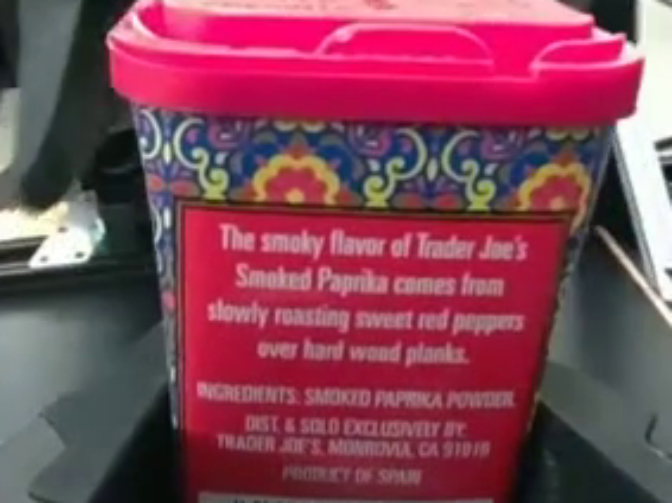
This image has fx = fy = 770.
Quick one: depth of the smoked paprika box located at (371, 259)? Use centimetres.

About 7.0 cm

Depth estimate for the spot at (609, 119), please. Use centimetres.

About 6.6 cm

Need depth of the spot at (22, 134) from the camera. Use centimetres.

About 15.0 cm

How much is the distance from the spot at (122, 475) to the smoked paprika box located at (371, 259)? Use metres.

About 0.029 m

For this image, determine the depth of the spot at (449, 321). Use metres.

About 0.073 m

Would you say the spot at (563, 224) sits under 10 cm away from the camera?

Yes

